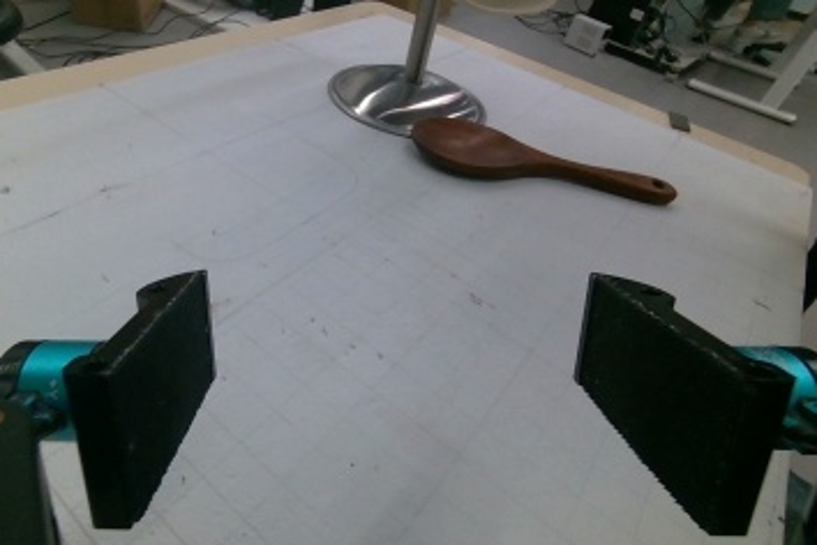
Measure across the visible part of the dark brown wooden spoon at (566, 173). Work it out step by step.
Physical size ≈ 21.3 cm
Opposite edges: (410, 134), (672, 200)
Size in the image = √((672 − 410)² + (200 − 134)²) = 270 px
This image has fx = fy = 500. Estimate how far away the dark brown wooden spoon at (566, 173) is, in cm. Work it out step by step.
Depth = focal length × physical size ÷ size in the image = 500 × 21.3 ÷ 270 = 39.4 cm
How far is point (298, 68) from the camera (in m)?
0.49
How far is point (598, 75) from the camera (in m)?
2.60
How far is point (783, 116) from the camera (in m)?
2.54
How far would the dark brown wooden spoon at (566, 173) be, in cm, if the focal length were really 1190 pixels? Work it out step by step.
Depth = focal length × physical size ÷ size in the image = 1190 × 21.3 ÷ 270 = 93.9 cm
